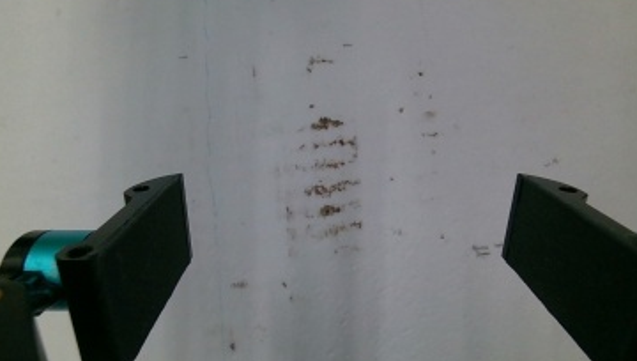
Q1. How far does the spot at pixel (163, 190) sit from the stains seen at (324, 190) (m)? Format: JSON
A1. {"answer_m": 0.120}

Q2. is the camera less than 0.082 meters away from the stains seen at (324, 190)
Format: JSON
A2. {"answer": false}

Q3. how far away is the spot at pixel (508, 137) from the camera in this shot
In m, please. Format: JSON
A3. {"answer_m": 0.202}

